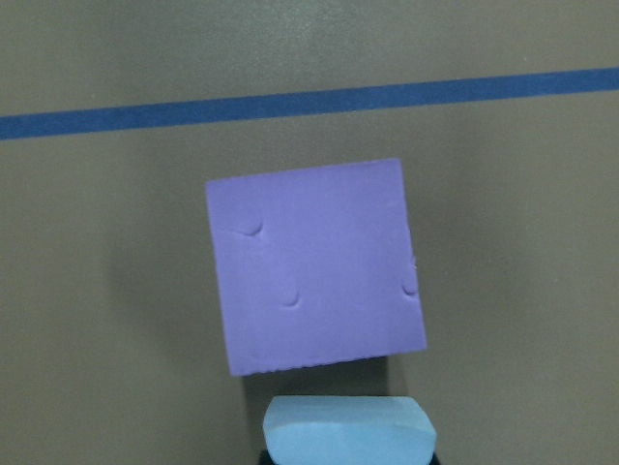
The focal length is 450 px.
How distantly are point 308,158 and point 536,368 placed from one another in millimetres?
140

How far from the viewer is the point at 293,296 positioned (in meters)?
0.137

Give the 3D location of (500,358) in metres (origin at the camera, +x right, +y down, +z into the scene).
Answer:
(0.086, 0.058, 0.201)

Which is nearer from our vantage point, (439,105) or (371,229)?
(371,229)

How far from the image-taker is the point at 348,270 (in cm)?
13.7

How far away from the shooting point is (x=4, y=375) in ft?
0.638

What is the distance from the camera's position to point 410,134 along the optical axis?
20.0 centimetres

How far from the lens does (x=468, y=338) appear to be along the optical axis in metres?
0.201

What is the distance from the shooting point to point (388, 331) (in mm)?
137

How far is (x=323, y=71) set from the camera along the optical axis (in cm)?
19.9

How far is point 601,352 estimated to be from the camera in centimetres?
20.3

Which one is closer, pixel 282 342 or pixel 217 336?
pixel 282 342

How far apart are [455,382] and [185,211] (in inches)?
5.61

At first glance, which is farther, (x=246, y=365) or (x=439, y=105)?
(x=439, y=105)

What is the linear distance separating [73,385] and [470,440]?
0.584 ft

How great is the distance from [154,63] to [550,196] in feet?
0.613

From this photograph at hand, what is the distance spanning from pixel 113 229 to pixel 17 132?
0.195ft

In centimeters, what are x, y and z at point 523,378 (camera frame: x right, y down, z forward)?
(9.7, 6.7, 20.2)

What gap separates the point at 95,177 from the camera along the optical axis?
196mm

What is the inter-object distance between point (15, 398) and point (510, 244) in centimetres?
22.9

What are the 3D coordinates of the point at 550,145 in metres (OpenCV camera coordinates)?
(0.109, -0.038, 0.202)
